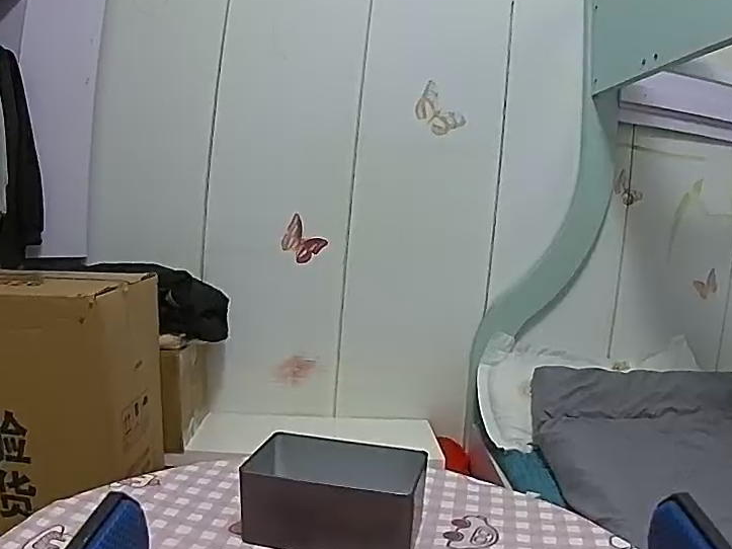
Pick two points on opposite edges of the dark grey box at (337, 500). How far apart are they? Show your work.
Physical span ≈ 14.6 cm
Edges: (240, 488), (421, 512)
Span in pixels = √((421 - 240)² + (512 - 488)²) = 183 px
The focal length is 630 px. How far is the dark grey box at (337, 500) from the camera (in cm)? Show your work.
Depth = focal length · physical span / span in pixels = 630 · 14.6 / 183 = 50.3 cm
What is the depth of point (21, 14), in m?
1.394
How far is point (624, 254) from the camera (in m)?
1.739
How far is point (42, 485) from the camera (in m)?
1.006
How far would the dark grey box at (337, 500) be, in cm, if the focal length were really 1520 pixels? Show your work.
Depth = focal length · physical span / span in pixels = 1520 · 14.6 / 183 = 121.3 cm
